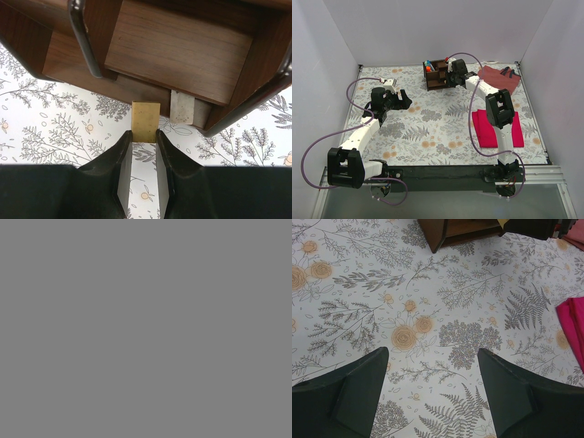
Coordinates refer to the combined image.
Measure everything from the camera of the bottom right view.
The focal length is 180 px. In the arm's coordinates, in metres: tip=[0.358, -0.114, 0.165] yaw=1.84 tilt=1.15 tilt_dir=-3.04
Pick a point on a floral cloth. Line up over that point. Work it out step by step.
Floral cloth: pixel (442, 310)
Spot straight below the gripper: (402, 362)
Error right in the image ~ 0.067 m
Error up in the image ~ 0.093 m
Image right, in the arm's axes = (cos(yaw), sin(yaw)) = (cos(1.84), sin(1.84)) = (-0.266, 0.964)
Image up, in the arm's axes = (-sin(yaw), cos(yaw)) = (-0.964, -0.266)
Move = error right * image right + error up * image up = 0.067 * (-0.266, 0.964) + 0.093 * (-0.964, -0.266) = (-0.107, 0.040) m
Target = tip + move = (0.358, -0.114) + (-0.107, 0.040) = (0.251, -0.074) m
Distance to move = sqrt((-0.107)**2 + 0.040**2) = 0.114 m
Lined up already (within 0.02 m)? 0.114 >= 0.02, so no
